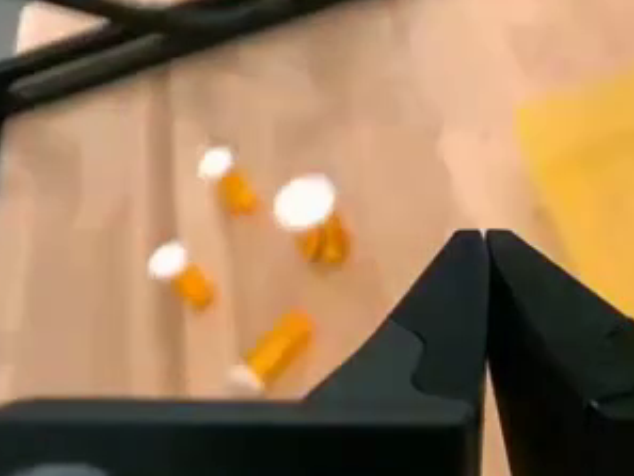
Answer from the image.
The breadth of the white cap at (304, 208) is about 4 cm.
